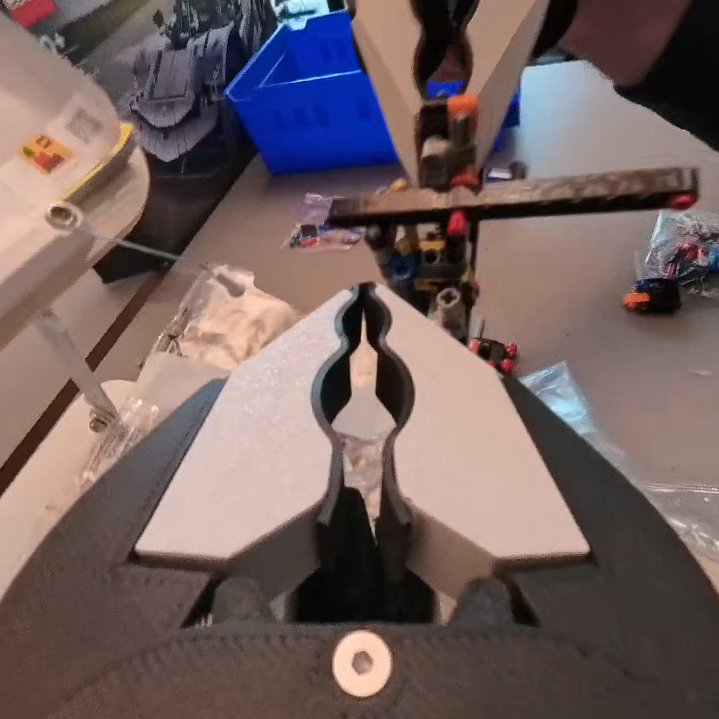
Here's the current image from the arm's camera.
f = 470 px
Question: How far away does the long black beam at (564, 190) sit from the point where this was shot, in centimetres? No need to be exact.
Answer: 12 cm.

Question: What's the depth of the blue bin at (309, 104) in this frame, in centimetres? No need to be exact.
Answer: 46 cm.

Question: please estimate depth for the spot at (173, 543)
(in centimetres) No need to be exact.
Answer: 7 cm.

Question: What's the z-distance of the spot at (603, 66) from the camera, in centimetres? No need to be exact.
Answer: 26 cm.

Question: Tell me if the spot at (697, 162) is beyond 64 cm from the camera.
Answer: No.

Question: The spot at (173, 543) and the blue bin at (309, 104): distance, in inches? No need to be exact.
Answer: 19 in.

